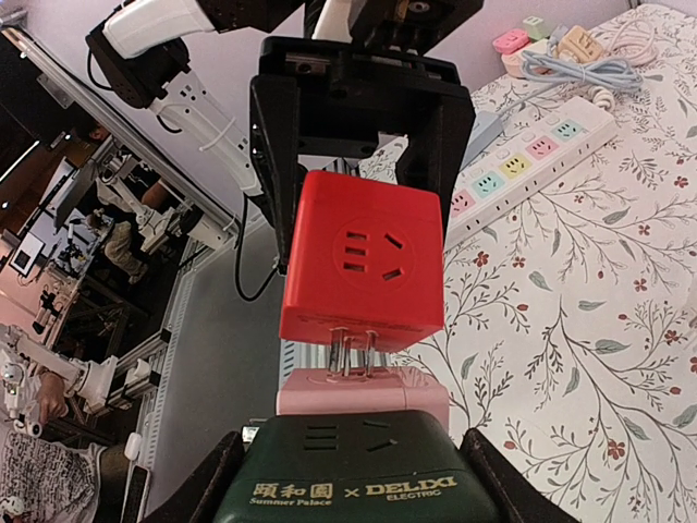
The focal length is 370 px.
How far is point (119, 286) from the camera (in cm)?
333.6
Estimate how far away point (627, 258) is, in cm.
28.5
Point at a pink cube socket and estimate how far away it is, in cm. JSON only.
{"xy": [365, 396], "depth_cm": 11.5}
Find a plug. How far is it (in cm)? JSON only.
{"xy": [365, 256], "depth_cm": 13.6}
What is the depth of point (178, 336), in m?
0.755
